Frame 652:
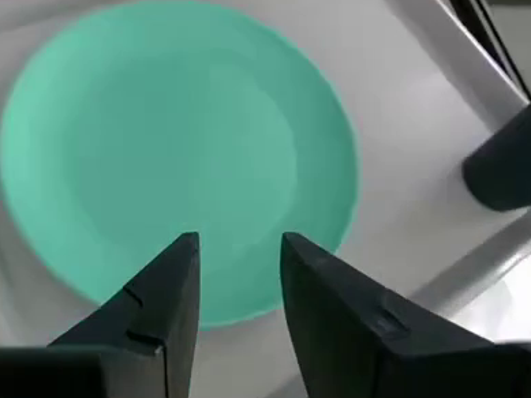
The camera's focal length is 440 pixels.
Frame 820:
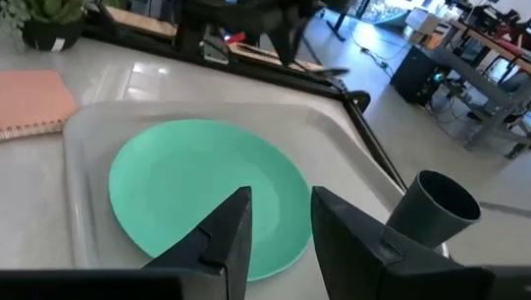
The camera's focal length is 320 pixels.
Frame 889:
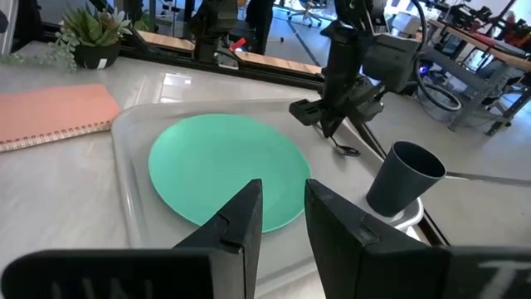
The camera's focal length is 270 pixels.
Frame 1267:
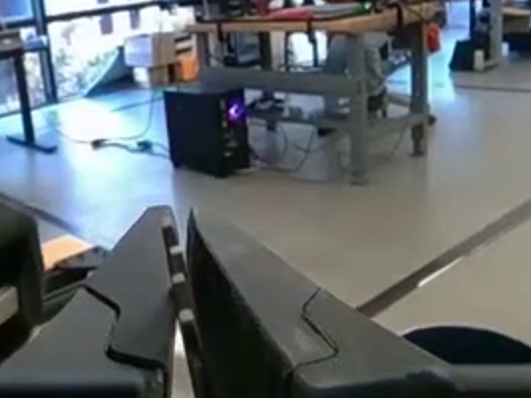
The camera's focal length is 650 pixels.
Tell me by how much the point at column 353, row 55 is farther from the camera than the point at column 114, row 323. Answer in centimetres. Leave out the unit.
338.1
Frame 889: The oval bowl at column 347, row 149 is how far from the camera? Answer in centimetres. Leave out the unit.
53.8
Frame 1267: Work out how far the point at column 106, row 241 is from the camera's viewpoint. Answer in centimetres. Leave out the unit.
286.1
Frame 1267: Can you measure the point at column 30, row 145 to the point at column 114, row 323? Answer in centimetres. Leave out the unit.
462.9
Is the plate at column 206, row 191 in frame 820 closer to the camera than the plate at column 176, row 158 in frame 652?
Nope
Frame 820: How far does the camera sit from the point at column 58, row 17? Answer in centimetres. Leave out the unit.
45.4
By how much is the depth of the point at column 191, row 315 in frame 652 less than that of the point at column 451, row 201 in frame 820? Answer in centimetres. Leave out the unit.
31.1
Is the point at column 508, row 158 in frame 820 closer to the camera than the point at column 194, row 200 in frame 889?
Nope
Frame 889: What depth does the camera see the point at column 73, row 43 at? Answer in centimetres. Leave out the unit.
48.1
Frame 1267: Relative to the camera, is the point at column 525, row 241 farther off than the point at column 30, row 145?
Nope
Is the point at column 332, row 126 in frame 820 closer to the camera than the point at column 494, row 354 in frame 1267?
Nope
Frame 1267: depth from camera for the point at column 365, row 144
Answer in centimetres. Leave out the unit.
342.3
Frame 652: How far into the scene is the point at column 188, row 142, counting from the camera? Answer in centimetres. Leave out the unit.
31.1
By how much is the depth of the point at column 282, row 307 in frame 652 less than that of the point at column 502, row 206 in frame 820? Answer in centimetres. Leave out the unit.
207.7
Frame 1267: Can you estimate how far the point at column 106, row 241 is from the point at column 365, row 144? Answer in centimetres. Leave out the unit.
140.4
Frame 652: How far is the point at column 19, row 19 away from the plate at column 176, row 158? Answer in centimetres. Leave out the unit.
15.9
